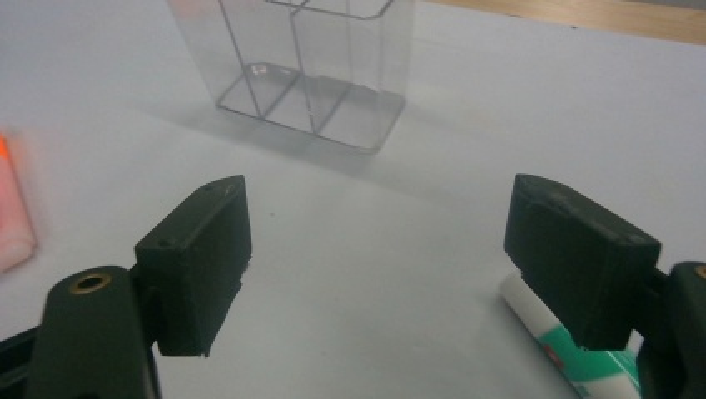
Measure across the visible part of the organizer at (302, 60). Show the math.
True span ~ 12.9 cm
Edges: (203, 75), (407, 75)
Apparent span = 407 - 203 = 204 px
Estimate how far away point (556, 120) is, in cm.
23.4
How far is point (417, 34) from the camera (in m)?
0.300
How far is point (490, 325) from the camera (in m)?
0.163
